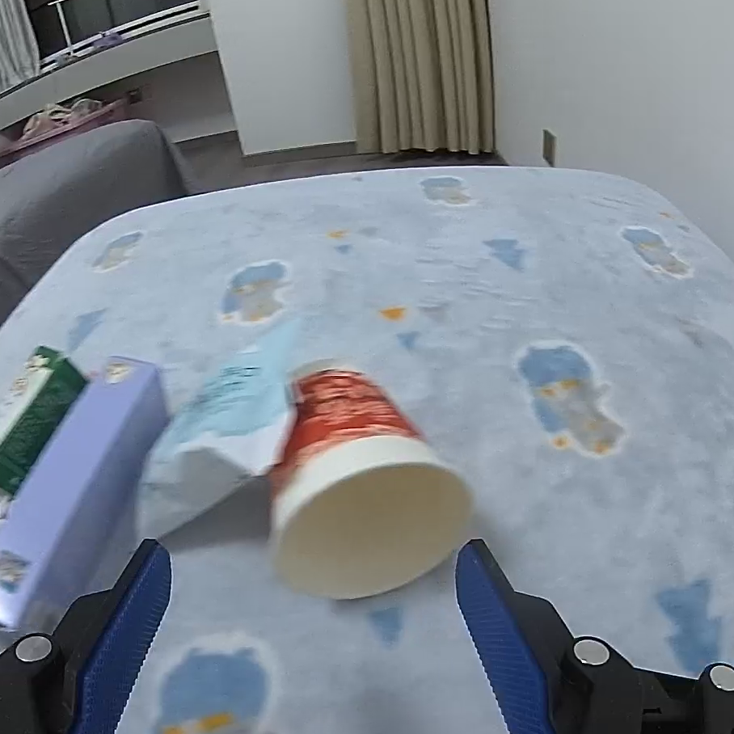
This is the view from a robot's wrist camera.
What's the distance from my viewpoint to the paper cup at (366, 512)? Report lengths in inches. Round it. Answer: That's 6 inches.
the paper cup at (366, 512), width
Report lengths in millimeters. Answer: About 71 millimeters, judging by the image.
